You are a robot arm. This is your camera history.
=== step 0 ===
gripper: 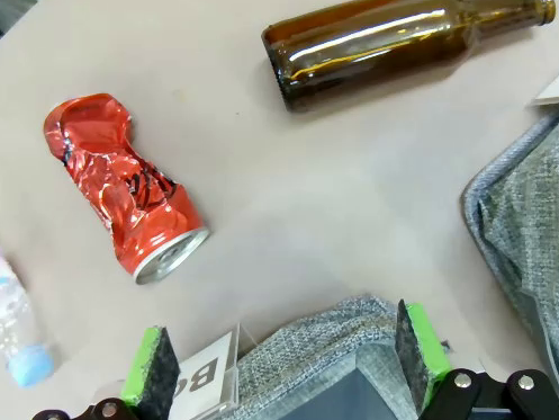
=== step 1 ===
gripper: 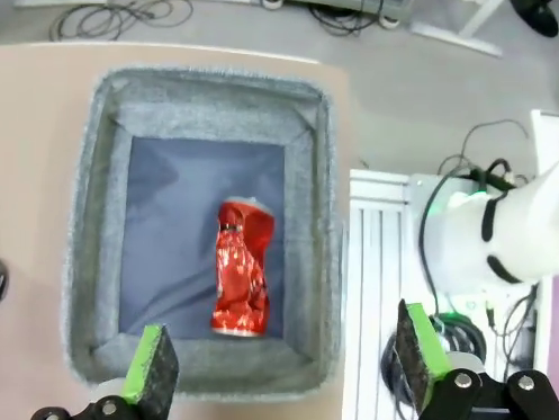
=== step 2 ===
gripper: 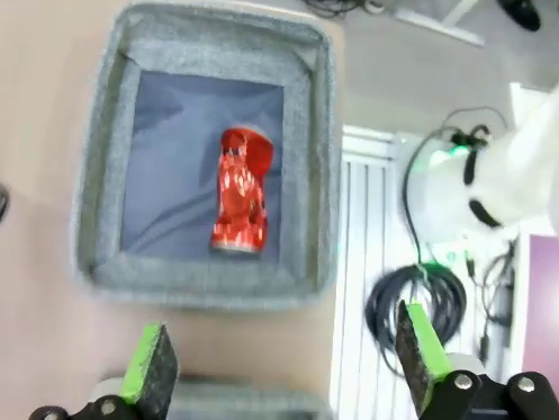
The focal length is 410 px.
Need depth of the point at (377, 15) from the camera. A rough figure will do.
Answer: 160 centimeters.
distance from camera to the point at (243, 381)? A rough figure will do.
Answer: 38 centimeters.
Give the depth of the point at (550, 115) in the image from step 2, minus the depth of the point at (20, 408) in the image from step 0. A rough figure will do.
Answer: 10 centimeters.
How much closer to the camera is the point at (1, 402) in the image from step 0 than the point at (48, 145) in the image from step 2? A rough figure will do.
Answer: 13 centimeters.
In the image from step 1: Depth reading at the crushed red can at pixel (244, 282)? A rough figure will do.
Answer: 35 centimeters.
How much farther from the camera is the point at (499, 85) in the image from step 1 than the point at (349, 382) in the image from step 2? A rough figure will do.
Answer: 106 centimeters.
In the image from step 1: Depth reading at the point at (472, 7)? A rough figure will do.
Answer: 170 centimeters.
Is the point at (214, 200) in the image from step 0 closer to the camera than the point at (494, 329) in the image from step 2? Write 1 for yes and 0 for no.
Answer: 1
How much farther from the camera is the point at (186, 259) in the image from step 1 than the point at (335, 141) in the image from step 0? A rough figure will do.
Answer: 14 centimeters.
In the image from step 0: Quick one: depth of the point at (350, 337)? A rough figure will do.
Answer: 16 centimeters.
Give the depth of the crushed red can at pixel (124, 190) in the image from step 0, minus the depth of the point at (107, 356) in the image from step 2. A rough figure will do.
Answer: -14 centimeters.
